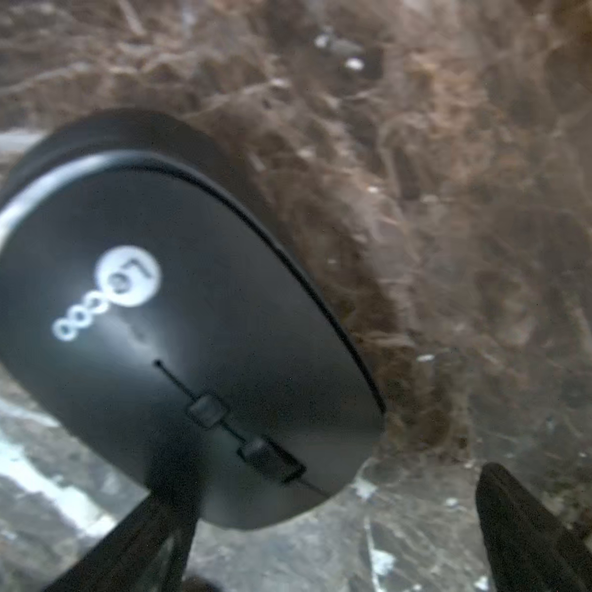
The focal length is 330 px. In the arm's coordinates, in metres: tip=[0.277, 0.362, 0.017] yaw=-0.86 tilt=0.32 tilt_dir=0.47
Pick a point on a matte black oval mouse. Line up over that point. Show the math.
Matte black oval mouse: pixel (158, 319)
Where the gripper would land: (338, 470)
Error right in the picture ≈ -0.037 m
Error up in the picture ≈ 0.050 m
Picture right, in the arm's axes = (cos(yaw), sin(yaw)) = (cos(-0.86), sin(-0.86)) = (0.652, -0.758)
Picture up, in the arm's axes = (-sin(yaw), cos(yaw)) = (0.758, 0.652)
Move = error right × picture right + error up × picture up = -0.037 × (0.652, -0.758) + 0.050 × (0.758, 0.652) = (0.014, 0.061) m
New position = tip + move = (0.277, 0.362) + (0.014, 0.061) = (0.291, 0.423) m
Length of the move = √(0.014² + 0.061²) = 0.063 m
Lined up before moving (within 0.02 m)? 0.063 ≥ 0.02, so no
